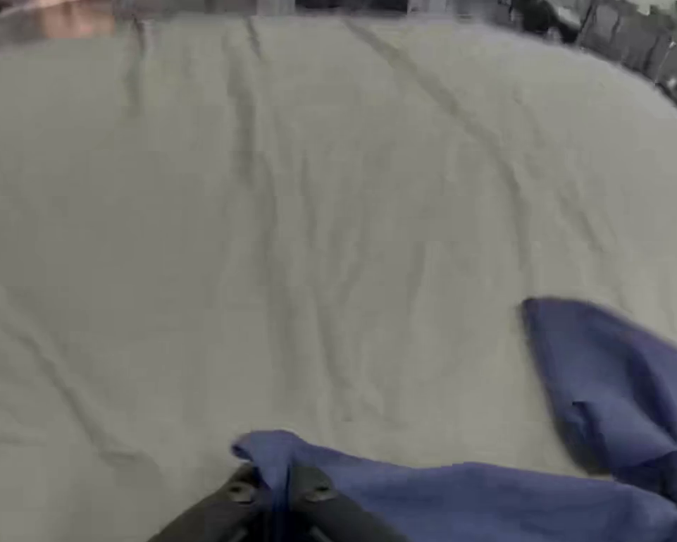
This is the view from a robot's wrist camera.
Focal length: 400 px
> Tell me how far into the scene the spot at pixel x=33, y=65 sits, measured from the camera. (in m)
0.383 metres
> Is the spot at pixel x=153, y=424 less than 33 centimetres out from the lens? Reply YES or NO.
YES
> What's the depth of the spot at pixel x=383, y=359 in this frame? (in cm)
19.9 centimetres
